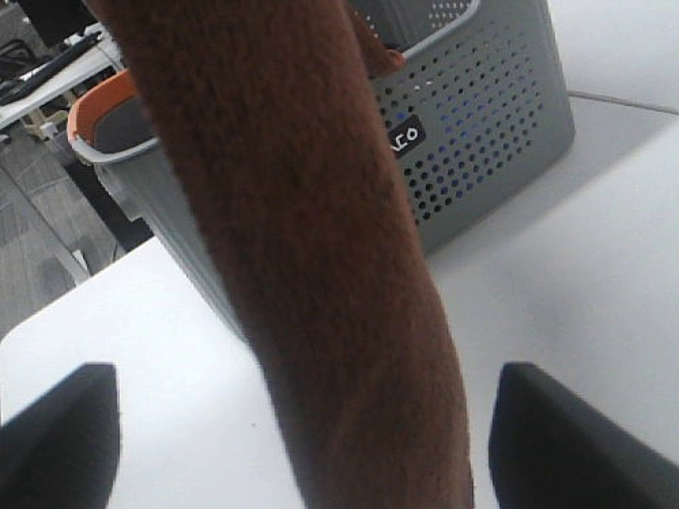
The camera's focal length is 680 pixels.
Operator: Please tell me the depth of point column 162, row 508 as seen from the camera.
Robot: 0.376 m
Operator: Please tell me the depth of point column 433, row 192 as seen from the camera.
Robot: 0.407 m
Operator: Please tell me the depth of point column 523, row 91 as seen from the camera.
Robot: 0.402 m
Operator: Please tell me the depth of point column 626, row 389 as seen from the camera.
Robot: 0.310 m
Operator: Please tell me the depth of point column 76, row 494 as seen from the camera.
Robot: 0.099 m
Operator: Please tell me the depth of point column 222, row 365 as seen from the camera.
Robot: 0.436 m
